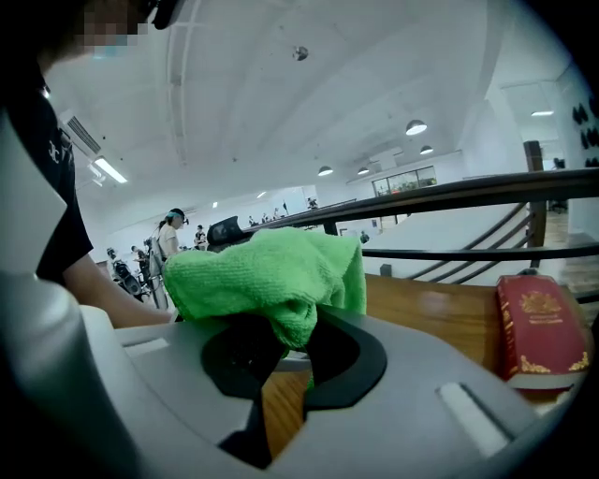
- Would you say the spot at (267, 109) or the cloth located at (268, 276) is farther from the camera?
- Out of the spot at (267, 109) and the cloth located at (268, 276), the one further from the camera is the spot at (267, 109).
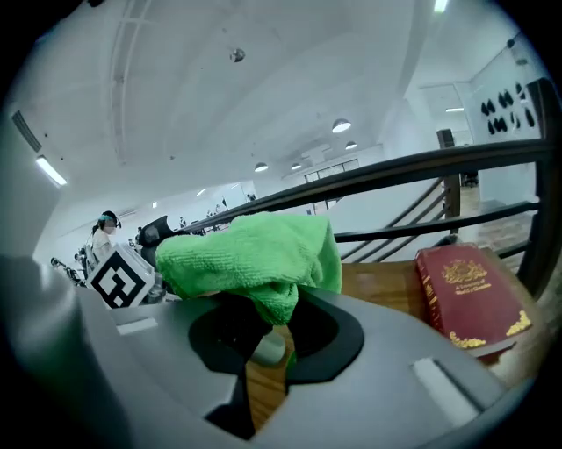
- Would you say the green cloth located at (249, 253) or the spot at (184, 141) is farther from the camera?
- Out of the green cloth located at (249, 253) and the spot at (184, 141), the one further from the camera is the spot at (184, 141).
